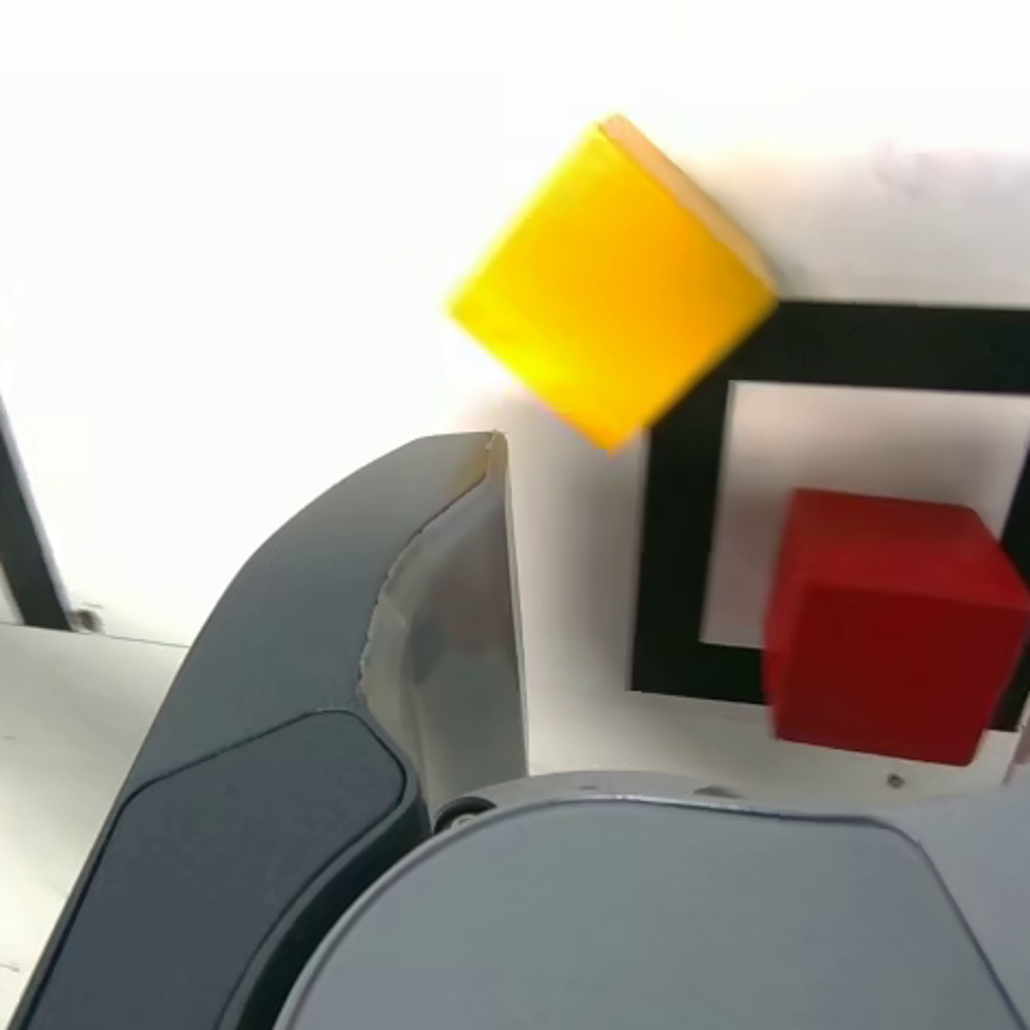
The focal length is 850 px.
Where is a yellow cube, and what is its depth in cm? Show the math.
Location: (625, 286)
Endpoints: (529, 208), (704, 372)
Span in pixels = sqrt((704 - 529)^2 + (372 - 208)^2) = 240 px
Physical span ≈ 3.9 cm
Depth = focal length * physical span / span in pixels = 850 * 3.9 / 240 = 13.8 cm
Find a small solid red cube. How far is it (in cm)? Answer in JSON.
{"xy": [899, 614], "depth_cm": 15.6}
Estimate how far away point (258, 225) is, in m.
0.186
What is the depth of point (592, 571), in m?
0.212
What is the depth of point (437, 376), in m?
0.195
